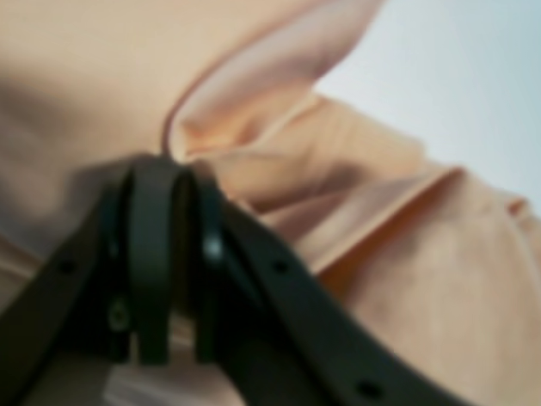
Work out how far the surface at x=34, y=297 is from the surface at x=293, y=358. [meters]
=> Straight line: 0.041 meters.
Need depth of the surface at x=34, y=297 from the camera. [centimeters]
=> Looks like 7.0 centimeters.
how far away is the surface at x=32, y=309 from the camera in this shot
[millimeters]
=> 67 millimeters from the camera.
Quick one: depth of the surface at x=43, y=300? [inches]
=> That's 2.7 inches.
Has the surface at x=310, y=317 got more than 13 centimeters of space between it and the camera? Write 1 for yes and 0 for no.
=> 0
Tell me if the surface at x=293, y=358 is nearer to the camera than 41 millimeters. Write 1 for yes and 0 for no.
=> 0
